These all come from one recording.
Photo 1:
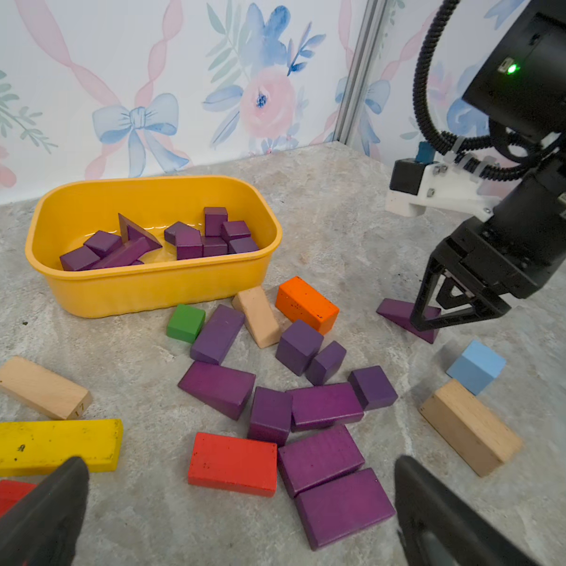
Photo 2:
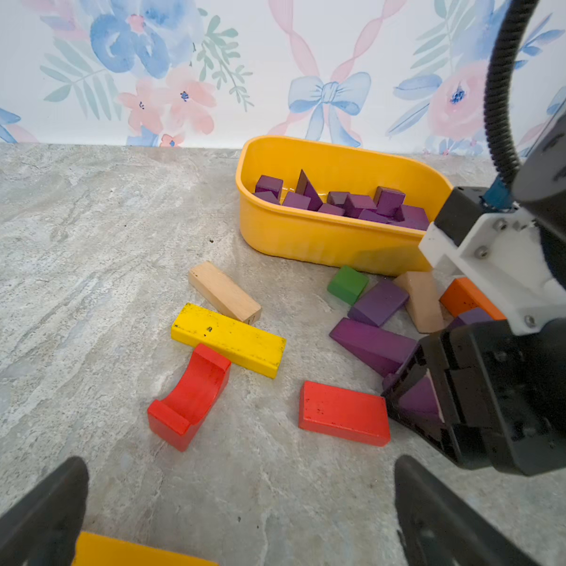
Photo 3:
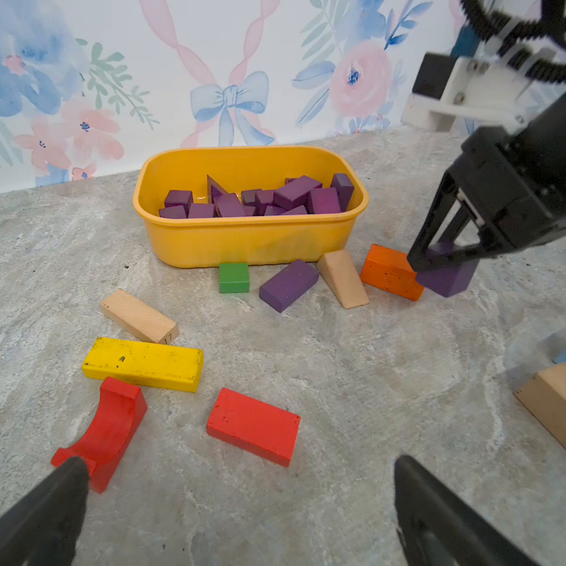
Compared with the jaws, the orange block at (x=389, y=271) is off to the right.
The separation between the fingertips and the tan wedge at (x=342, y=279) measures 250 mm.
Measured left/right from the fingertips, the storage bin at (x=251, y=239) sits 9 mm right.
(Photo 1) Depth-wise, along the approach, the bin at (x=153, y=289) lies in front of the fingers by 203 mm.
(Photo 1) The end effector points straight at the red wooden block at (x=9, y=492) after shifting 135 mm left and 94 mm down.
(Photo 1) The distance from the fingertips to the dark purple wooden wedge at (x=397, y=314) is 302 mm.
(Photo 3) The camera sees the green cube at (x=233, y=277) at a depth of 318 mm.
